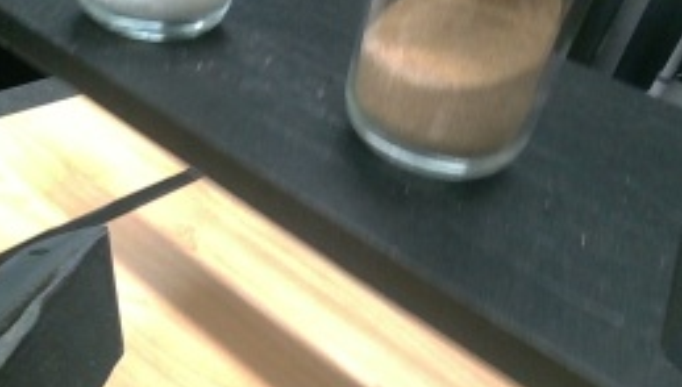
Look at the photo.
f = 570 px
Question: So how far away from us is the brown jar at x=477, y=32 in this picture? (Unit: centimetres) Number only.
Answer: 16.4

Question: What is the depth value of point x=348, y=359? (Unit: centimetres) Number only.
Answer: 33.7

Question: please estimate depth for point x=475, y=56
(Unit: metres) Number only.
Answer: 0.166

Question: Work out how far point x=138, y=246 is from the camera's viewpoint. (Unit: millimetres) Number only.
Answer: 375

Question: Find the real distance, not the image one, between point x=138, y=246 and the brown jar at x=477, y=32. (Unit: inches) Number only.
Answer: 11.2

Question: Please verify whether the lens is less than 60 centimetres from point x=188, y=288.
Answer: Yes

